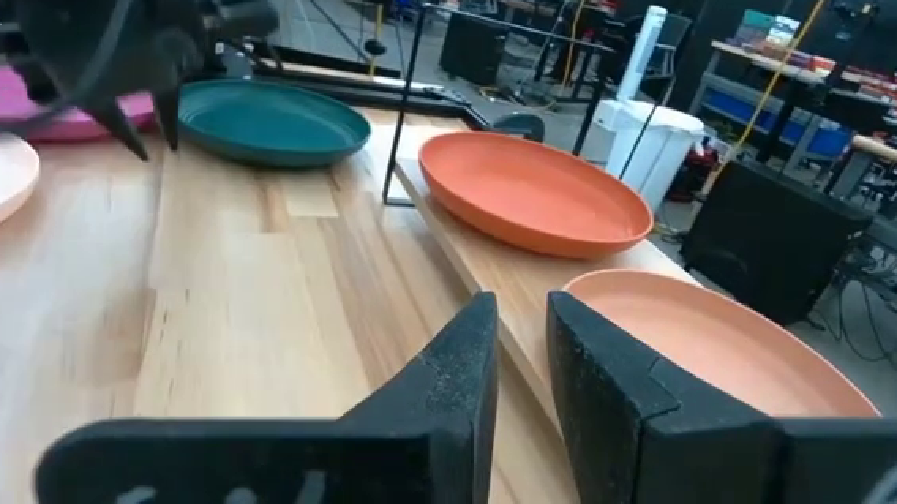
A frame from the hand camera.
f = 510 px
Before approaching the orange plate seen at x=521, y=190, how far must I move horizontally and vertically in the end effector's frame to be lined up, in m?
right: 0.029; down: 0.082

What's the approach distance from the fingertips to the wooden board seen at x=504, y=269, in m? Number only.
0.216

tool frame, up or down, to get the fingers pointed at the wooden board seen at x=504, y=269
down

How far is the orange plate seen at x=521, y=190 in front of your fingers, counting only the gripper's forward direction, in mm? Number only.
357

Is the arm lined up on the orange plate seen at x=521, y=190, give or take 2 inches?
No.

